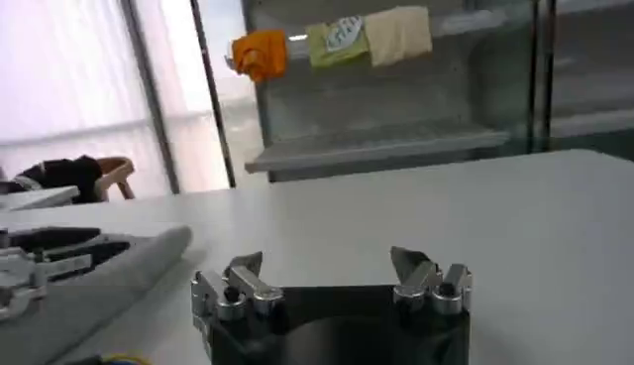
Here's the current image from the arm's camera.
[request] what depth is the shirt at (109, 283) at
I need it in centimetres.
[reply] I'd estimate 26.2 cm.
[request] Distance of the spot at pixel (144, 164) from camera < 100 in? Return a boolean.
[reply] true
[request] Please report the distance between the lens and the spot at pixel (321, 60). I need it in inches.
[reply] It's roughly 41.4 in from the lens.
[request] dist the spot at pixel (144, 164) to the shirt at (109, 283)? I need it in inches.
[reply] approx 76.4 in
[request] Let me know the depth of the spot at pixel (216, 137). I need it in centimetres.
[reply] The depth is 183.8 cm.
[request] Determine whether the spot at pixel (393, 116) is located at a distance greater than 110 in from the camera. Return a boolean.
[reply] false
